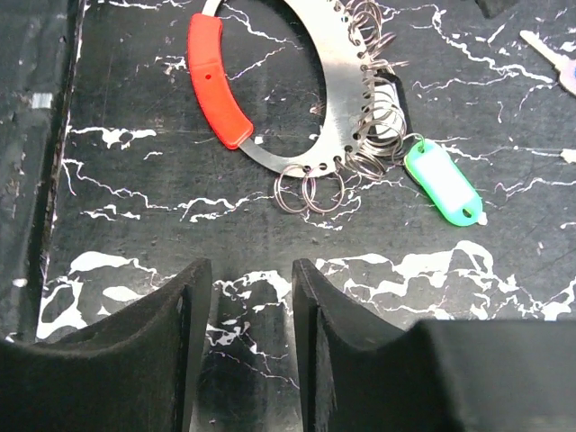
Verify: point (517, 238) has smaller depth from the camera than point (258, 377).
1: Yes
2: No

2

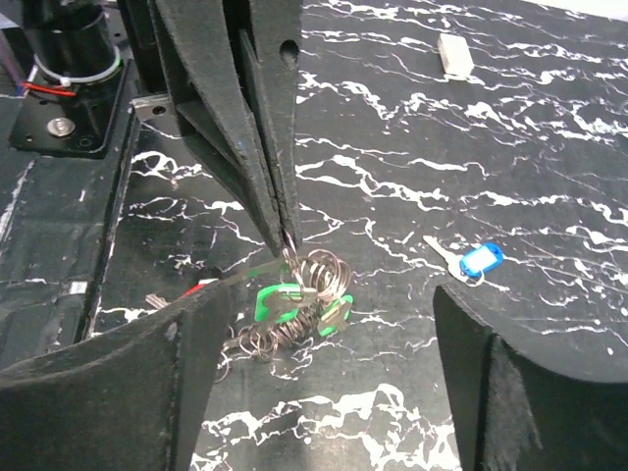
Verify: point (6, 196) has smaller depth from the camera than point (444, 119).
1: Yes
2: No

1

